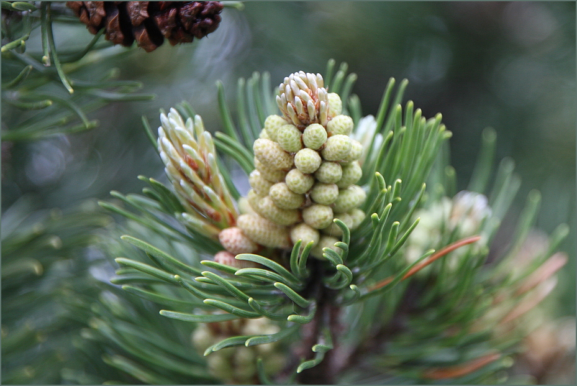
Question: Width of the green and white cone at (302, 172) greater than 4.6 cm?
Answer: No

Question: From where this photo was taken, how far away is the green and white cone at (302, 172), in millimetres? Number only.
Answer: 139

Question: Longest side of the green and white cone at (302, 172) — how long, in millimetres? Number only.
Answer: 37

